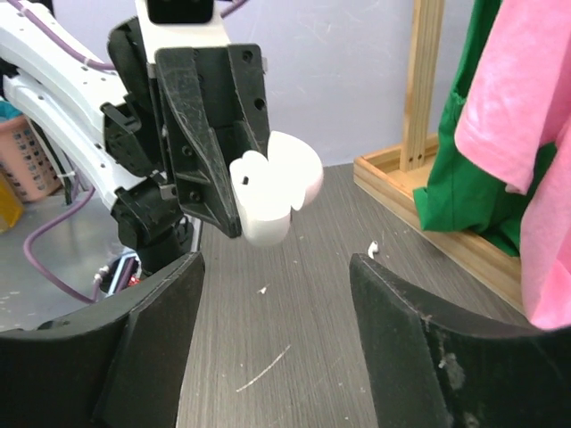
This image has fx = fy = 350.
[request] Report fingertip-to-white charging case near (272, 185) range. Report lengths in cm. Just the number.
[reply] 3.4
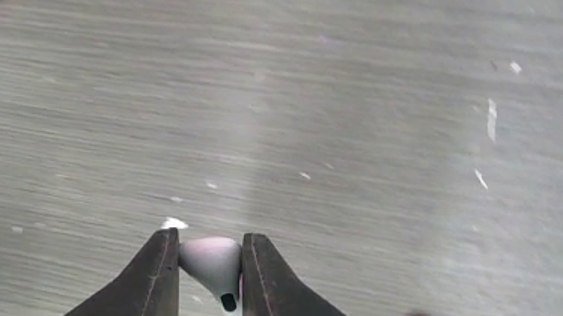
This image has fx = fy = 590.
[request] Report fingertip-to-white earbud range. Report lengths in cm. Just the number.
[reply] 0.9
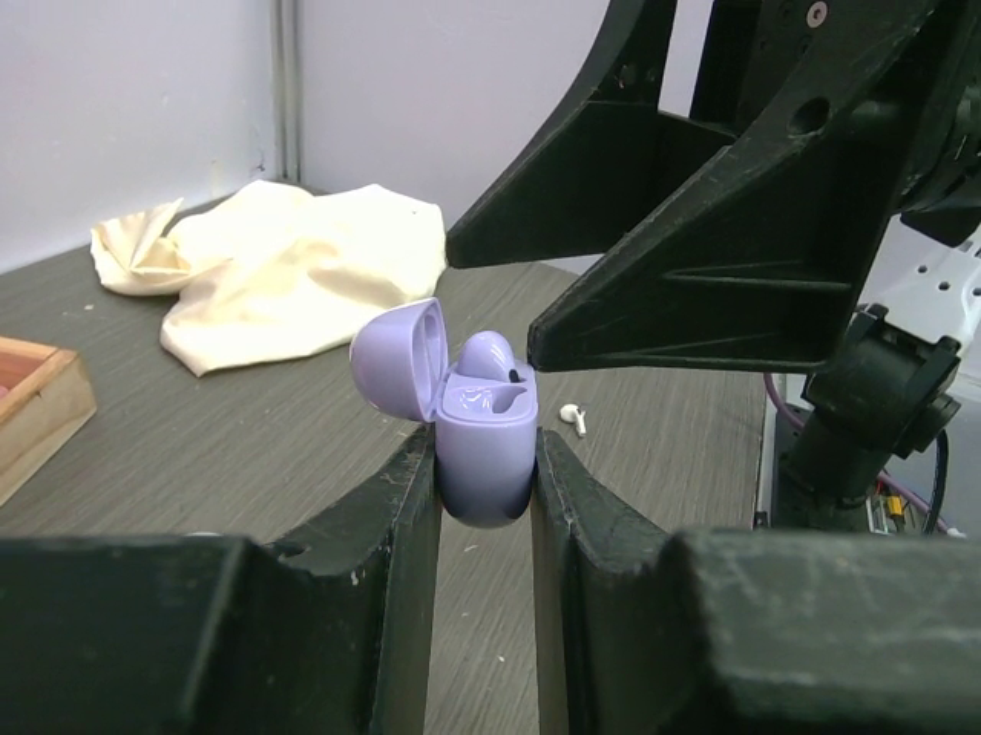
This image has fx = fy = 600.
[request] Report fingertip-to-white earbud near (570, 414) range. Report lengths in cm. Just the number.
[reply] 37.1
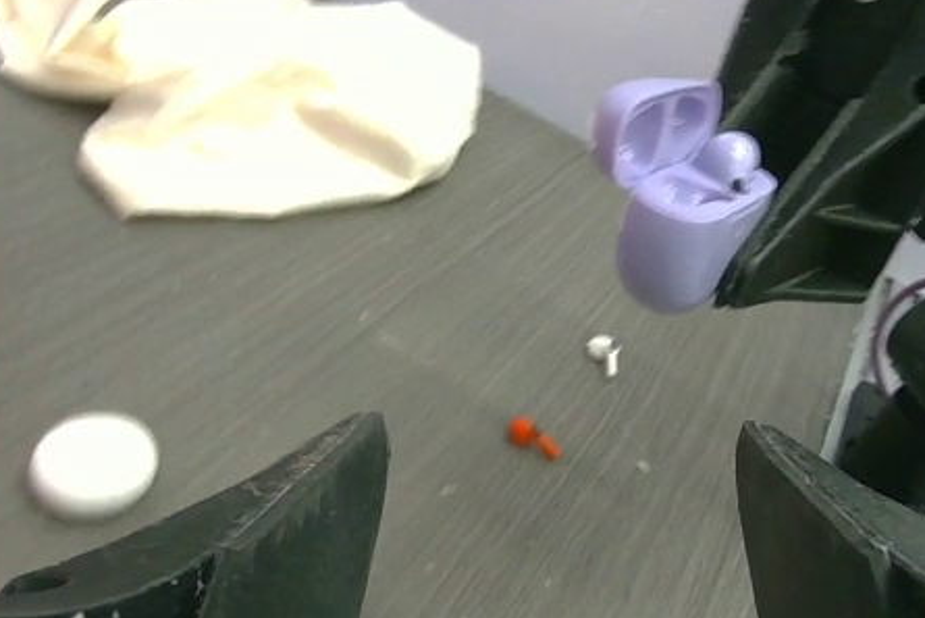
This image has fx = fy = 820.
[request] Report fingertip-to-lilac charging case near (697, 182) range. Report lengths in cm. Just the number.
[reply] 6.6
